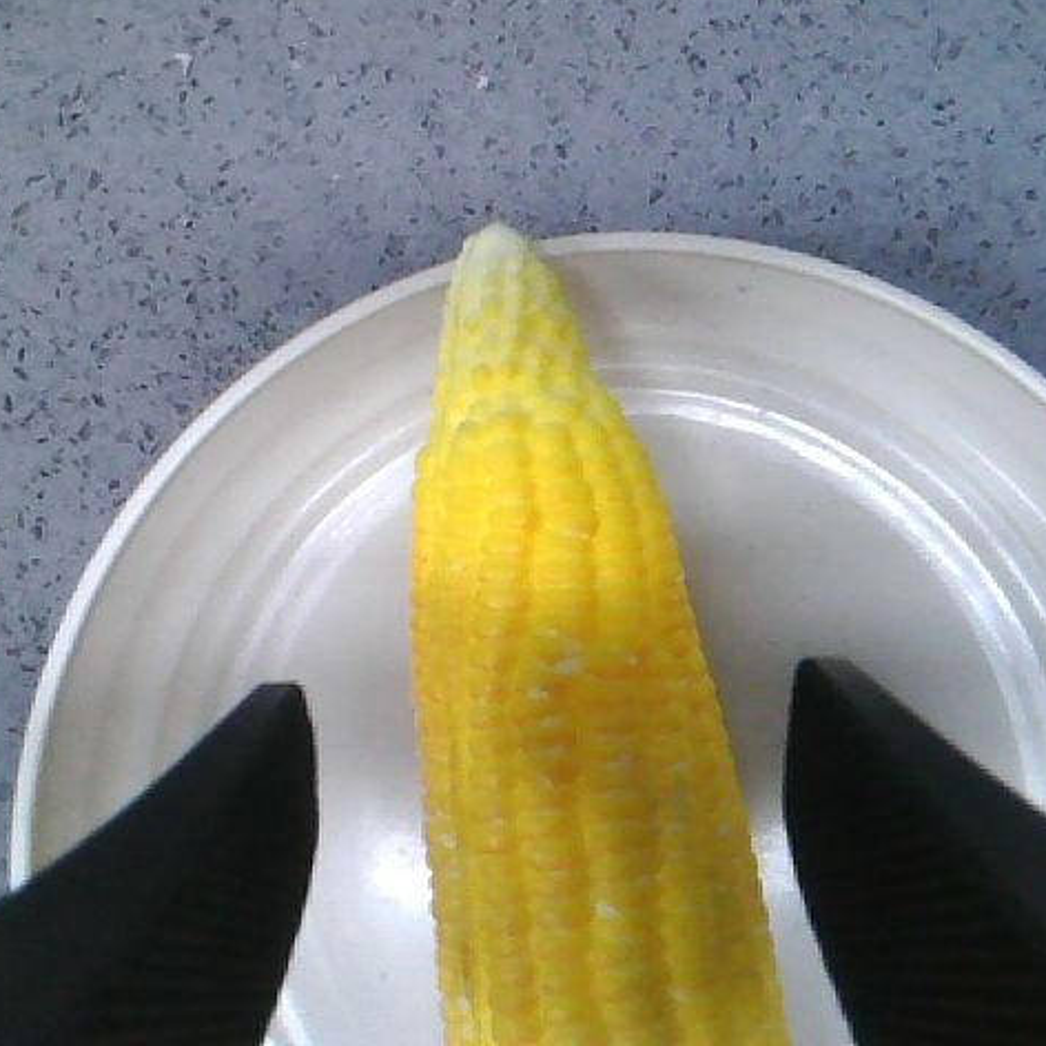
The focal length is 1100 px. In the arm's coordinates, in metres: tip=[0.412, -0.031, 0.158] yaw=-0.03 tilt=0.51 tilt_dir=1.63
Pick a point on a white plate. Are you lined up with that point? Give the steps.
White plate: at (898, 504)
Where the gripper would land: (556, 718)
Gap right in the image ≈ 0.059 m
Gap up in the image ≈ 0.034 m
Image right, in the arm's axes = (cos(yaw), sin(yaw)) = (cos(-0.03), sin(-0.03)) = (1.000, -0.030)
Image up, in the arm's axes = (-sin(yaw), cos(yaw)) = (0.030, 1.000)
Move = gap right × image right + gap up × image up = 0.059 × (1.000, -0.030) + 0.034 × (0.030, 1.000) = (0.060, 0.032) m
New position = tip + move = (0.412, -0.031) + (0.060, 0.032) = (0.472, 0.001) m
Distance to move = √(0.060² + 0.032²) = 0.068 m
Lined up (within 0.02 m)? 0.068 ≥ 0.02, so no
